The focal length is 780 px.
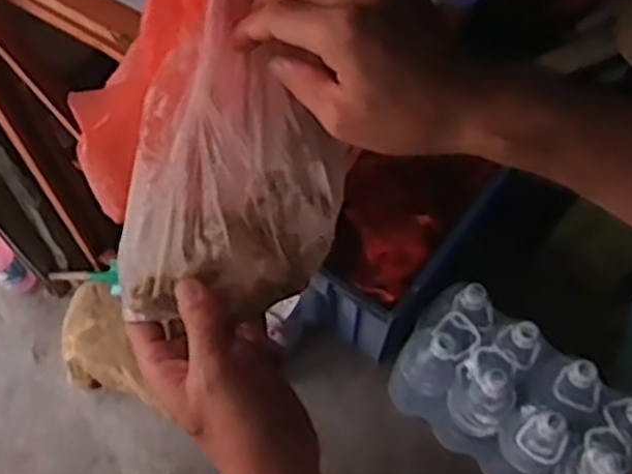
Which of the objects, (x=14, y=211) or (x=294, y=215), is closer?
(x=294, y=215)

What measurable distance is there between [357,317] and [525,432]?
38.1cm

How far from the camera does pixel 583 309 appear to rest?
2.07 meters

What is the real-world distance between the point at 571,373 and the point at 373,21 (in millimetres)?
1092

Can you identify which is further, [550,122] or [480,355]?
[480,355]

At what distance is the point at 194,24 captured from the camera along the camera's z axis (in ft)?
1.44

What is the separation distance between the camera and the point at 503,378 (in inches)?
52.17

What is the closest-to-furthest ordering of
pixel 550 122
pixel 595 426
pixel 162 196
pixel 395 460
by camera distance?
pixel 550 122 < pixel 162 196 < pixel 595 426 < pixel 395 460

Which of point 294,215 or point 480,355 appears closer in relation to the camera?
point 294,215

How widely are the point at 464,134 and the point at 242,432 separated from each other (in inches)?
7.72

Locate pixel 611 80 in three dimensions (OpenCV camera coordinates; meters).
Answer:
(0.604, -0.323, 1.642)

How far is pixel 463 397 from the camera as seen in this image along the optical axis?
140.3 centimetres

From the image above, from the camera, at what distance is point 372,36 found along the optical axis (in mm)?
390

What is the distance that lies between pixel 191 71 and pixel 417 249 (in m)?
1.03

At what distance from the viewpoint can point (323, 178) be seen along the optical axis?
1.560 ft

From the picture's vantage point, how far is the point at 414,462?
1.64m

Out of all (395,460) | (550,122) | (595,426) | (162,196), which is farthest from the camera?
(395,460)

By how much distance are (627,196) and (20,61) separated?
710mm

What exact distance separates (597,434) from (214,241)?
1.07 m

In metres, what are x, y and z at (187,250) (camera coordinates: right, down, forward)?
(-0.074, 0.008, 0.446)

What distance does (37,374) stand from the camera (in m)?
1.69

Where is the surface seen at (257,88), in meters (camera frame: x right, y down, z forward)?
(-0.036, -0.089, 0.467)

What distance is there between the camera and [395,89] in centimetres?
39.7
